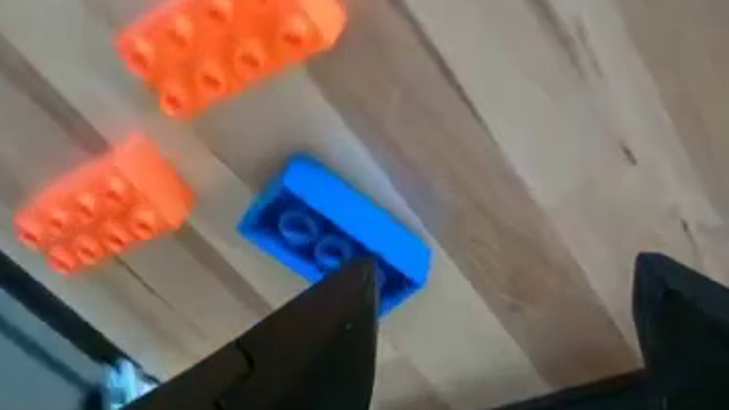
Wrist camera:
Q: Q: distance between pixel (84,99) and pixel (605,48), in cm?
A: 18.6cm
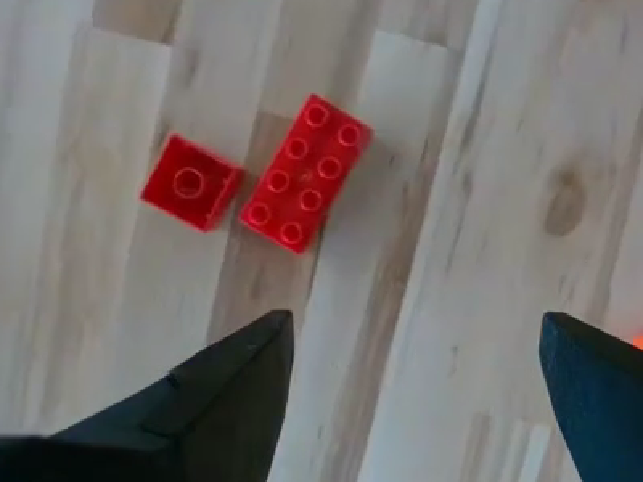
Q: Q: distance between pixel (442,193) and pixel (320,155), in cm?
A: 6.1cm
